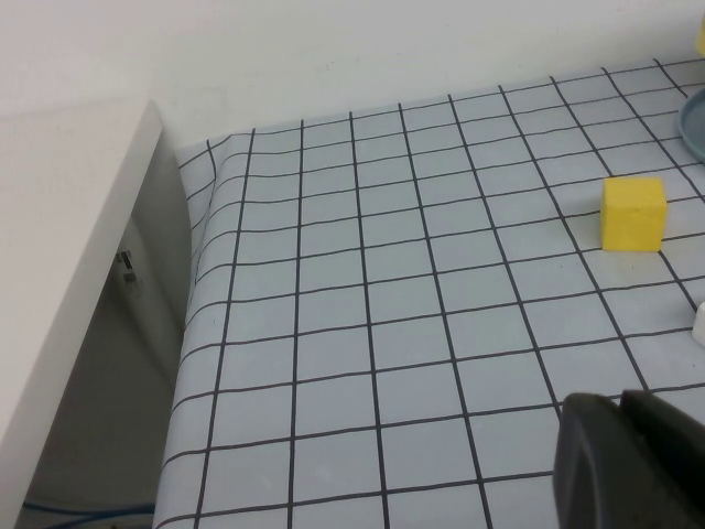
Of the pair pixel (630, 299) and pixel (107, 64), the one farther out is pixel (107, 64).
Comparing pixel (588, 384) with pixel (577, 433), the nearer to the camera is pixel (577, 433).
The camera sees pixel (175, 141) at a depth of 717 millimeters.
